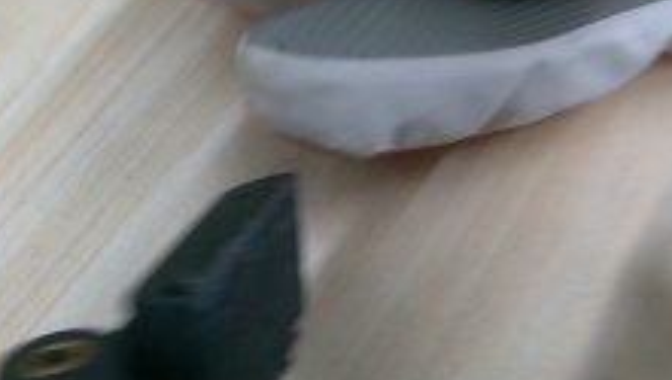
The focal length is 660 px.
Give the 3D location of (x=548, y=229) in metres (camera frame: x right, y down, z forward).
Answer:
(0.037, 0.007, 0.111)

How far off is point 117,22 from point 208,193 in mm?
44

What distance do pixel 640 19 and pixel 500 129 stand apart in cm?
3.1

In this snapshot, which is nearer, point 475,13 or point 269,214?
point 269,214

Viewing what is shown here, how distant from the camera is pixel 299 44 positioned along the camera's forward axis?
101 mm

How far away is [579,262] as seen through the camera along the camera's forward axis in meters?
0.108

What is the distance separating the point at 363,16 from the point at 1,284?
0.249 ft

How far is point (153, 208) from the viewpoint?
12.4 cm

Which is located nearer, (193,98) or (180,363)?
(180,363)

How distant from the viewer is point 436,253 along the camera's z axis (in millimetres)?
113

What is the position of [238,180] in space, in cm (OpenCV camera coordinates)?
(-1.7, -0.2, 12.4)

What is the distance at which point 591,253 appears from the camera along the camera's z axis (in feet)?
0.355

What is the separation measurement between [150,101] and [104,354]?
7.6cm

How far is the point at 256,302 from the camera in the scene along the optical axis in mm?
79

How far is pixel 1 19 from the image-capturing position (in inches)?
5.75

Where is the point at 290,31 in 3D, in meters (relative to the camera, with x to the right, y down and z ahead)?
(-0.007, -0.024, 0.103)

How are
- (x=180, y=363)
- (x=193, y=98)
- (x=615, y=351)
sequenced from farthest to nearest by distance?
(x=193, y=98) → (x=615, y=351) → (x=180, y=363)

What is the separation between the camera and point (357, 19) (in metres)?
0.106

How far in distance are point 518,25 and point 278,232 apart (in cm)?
5.2

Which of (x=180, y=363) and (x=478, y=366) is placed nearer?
(x=180, y=363)

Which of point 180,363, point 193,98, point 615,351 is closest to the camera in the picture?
point 180,363

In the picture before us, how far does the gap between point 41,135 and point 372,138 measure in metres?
0.067

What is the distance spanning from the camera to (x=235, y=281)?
0.073 metres
